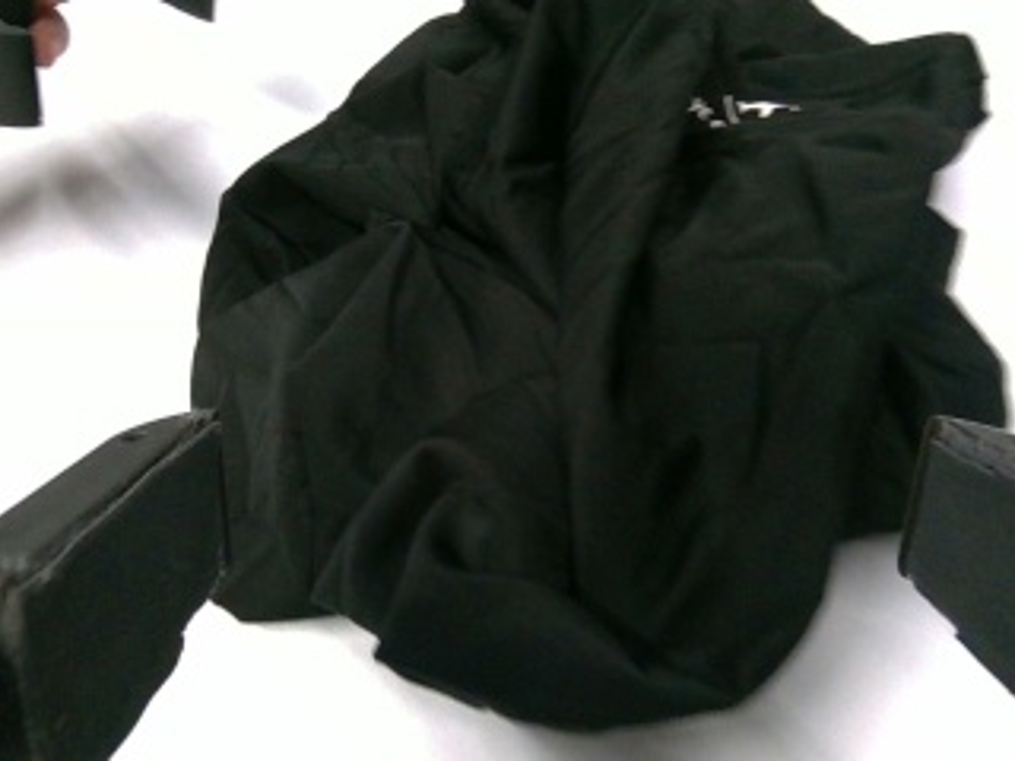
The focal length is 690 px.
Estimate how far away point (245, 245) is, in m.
0.22
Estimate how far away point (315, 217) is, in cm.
20.9
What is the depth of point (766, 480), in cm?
12.6
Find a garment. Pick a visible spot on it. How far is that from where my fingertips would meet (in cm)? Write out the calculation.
Where the fingertips would meet: at (548, 420), depth ≈ 11.2 cm
Garment: at (585, 394), depth ≈ 13.2 cm
Ahead = object depth − fingertip depth = 13.2 − 11.2 = 2.0 cm
Right of the fingertips ≈ 0.9 cm
Down from the fingertips ≈ -0.4 cm
Distance = √(ahead² + right² + down²) = √(2.0² + 0.9² + (-0.4)²) = 2.2 cm
